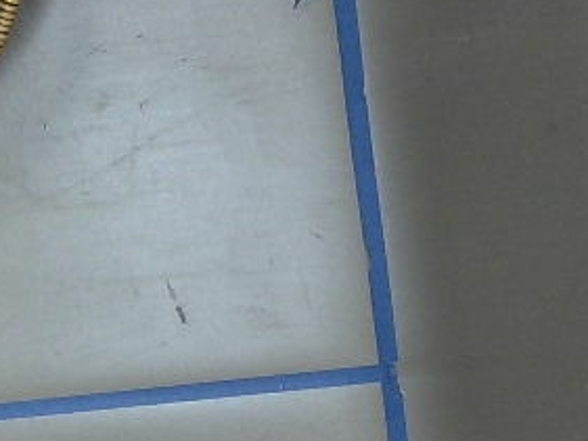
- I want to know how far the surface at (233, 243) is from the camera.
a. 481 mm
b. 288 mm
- a.
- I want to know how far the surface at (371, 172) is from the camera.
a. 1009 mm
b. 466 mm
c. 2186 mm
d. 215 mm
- b.
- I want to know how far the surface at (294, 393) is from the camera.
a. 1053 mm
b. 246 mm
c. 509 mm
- c.
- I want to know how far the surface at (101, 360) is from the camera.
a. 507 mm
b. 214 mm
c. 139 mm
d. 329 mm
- a.
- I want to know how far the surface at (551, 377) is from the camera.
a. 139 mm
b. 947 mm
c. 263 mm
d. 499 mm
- d.
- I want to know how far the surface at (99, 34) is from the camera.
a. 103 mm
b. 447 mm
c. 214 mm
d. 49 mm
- b.
